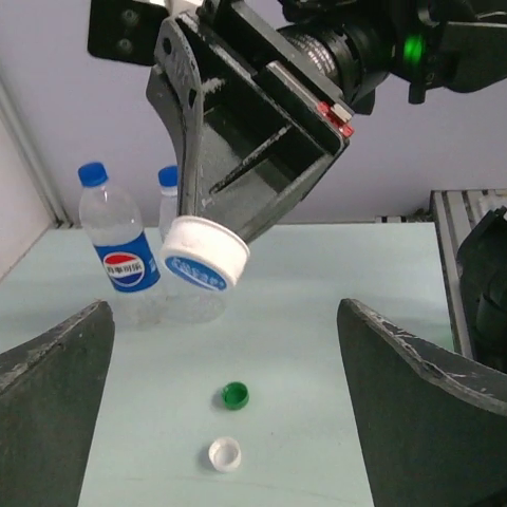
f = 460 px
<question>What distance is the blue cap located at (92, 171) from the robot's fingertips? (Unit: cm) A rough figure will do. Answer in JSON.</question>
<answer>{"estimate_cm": 40}</answer>
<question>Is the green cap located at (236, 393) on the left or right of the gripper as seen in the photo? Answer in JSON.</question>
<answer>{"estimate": "right"}</answer>
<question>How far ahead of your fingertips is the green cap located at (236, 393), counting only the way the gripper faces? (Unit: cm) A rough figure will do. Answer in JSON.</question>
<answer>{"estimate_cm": 12}</answer>
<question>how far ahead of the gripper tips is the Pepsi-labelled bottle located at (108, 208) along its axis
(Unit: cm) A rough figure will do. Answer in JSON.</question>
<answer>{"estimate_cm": 29}</answer>
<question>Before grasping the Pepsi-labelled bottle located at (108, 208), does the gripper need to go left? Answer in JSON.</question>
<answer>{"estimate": true}</answer>
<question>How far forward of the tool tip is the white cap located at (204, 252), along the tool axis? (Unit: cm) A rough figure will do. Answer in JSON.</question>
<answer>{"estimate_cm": 2}</answer>
